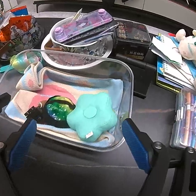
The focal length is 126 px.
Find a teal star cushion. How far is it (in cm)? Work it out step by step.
Location: (92, 115)
Opposite edges: (73, 129), (111, 100)
Apparent span = sqrt((111 - 73)**2 + (129 - 100)**2) = 48 px
Actual span ~ 7.3 cm
Distance from the camera = focal length * actual span / apparent span = 126 * 7.3 / 48 = 19.2 cm
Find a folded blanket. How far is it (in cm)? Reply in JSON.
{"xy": [62, 84], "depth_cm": 29.1}
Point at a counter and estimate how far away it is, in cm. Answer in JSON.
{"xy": [83, 180], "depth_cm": 19.0}
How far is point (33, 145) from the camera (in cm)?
23.3
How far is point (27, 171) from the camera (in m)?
0.202
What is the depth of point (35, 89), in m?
0.261
